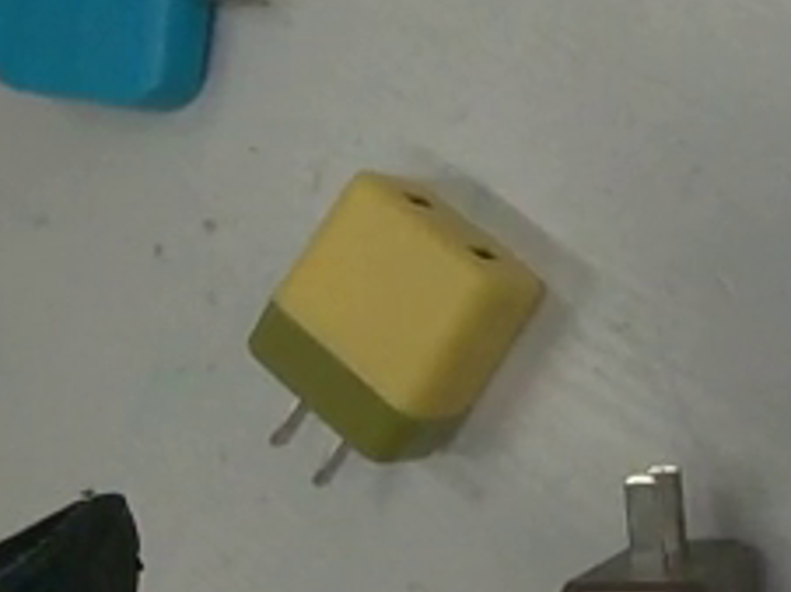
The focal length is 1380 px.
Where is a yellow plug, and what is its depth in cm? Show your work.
Location: (400, 306)
Edge pixels: (289, 278), (475, 402)
Apparent size = sqrt((475 - 289)**2 + (402 - 278)**2) = 224 px
Actual size ~ 4.4 cm
Distance from the camera = focal length * actual size / apparent size = 1380 * 4.4 / 224 = 27.1 cm
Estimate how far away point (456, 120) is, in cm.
28.4
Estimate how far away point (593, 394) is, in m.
0.27
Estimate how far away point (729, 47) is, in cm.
26.1
